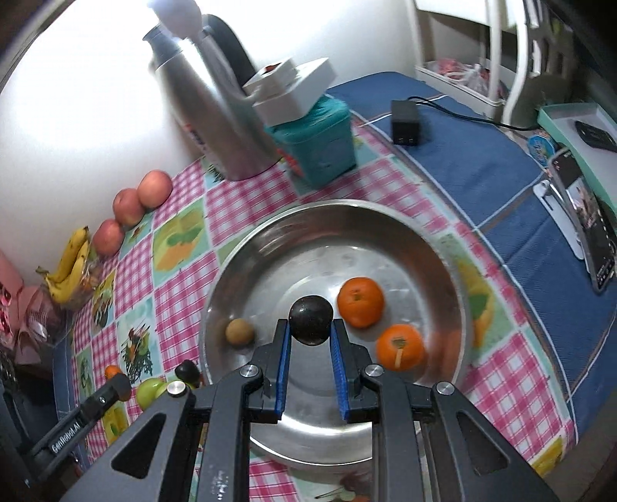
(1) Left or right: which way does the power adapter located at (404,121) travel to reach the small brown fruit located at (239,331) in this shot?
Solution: left
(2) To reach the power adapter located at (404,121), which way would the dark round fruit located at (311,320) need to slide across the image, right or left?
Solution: right
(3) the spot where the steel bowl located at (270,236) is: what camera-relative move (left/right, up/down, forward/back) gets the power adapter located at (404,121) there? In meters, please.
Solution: 0.15 m left, 0.14 m down, 0.00 m forward
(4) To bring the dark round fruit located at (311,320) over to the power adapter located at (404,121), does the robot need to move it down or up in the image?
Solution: up
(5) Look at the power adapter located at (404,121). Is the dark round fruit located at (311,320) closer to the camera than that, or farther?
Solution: closer
